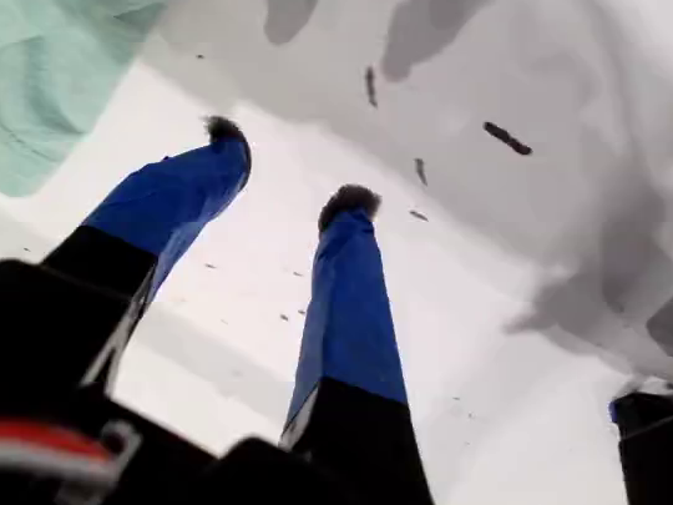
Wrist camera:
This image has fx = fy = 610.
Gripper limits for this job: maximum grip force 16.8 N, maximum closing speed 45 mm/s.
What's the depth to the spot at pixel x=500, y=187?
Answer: 8 inches
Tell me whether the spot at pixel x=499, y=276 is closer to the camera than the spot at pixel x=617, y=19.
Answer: no
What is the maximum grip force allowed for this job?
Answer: The maximum grip force allowed is 16.8 N.
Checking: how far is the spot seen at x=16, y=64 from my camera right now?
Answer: 8 inches
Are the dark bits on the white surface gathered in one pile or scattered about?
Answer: They are scattered about the white surface.
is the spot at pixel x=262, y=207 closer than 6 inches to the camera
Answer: no
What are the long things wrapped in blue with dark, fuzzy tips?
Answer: Gripper fingers
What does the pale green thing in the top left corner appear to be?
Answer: A piece of cloth
